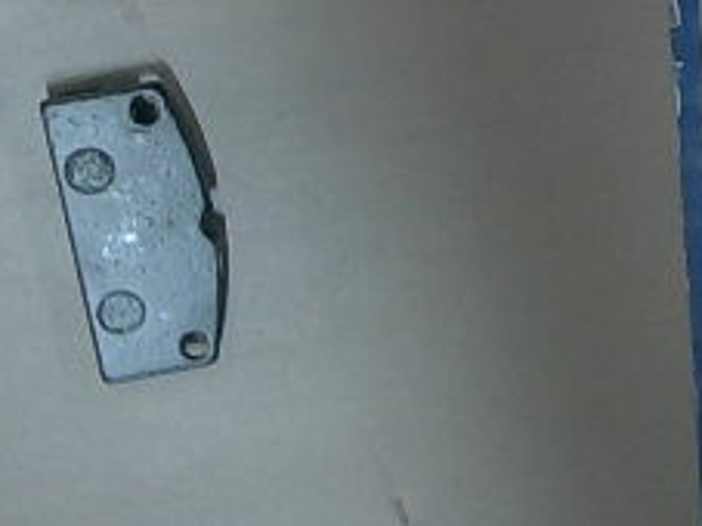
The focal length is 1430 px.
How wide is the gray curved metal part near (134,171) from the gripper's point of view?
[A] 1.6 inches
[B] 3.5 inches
A
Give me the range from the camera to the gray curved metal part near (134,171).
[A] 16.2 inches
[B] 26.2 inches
A
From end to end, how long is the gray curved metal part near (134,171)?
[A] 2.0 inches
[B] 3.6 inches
B
